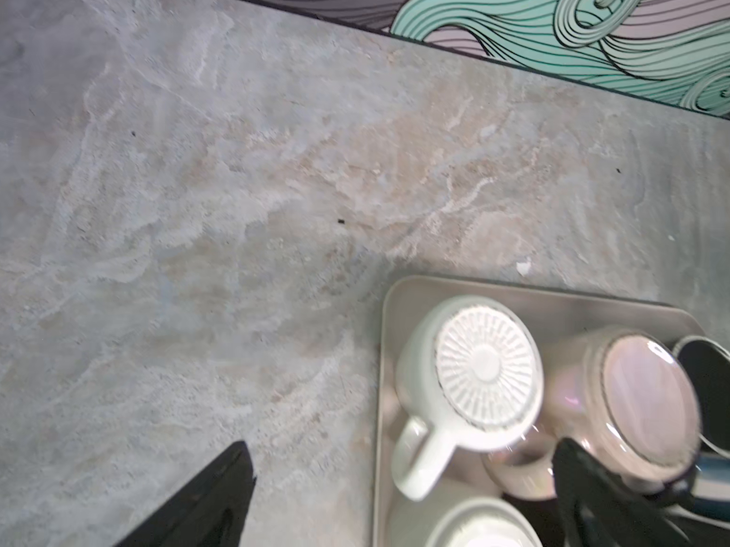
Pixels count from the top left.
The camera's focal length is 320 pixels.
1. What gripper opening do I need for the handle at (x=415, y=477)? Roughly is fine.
The span of the handle at (x=415, y=477) from edge to edge is 3 centimetres.
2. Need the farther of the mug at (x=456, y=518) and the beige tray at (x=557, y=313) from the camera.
Ranking the mug at (x=456, y=518) and the beige tray at (x=557, y=313) by depth, the farther comes out as the beige tray.
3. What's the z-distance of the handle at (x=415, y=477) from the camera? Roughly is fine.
From where the picture was taken, the handle at (x=415, y=477) is about 19 centimetres away.
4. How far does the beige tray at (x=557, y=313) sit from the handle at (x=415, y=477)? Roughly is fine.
The direct distance between the handle at (x=415, y=477) and the beige tray at (x=557, y=313) works out to 23 centimetres.
